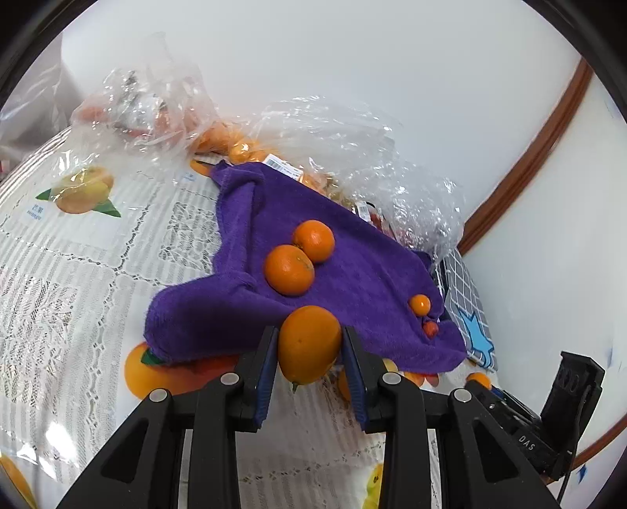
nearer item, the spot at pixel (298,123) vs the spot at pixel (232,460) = The spot at pixel (232,460).
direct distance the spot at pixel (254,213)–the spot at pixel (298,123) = 21 cm.
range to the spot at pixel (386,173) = 41 cm.
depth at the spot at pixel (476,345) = 37 cm.
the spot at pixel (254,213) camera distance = 24 cm.
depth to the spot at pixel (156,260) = 14 cm.
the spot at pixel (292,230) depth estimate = 27 cm.
